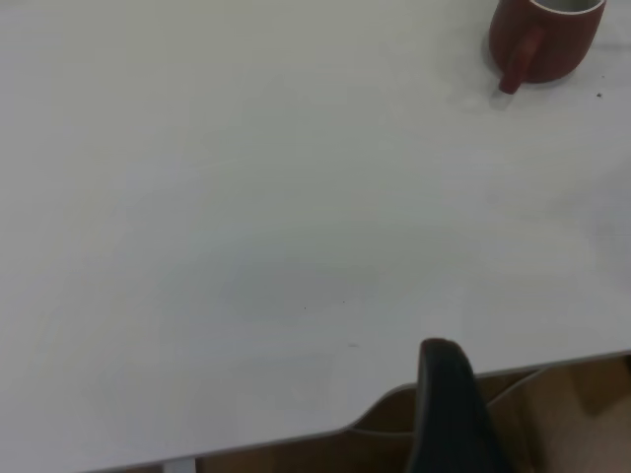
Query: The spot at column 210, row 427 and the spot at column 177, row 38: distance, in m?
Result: That's roughly 0.378 m.
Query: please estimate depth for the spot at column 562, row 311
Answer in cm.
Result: 47.8 cm.
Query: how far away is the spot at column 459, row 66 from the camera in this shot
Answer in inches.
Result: Depth: 23.0 in.
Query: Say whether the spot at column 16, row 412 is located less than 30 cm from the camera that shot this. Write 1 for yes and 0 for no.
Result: 0
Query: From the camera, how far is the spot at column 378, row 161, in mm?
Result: It's about 540 mm away.
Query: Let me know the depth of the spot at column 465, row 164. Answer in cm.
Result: Somewhere near 53.8 cm.
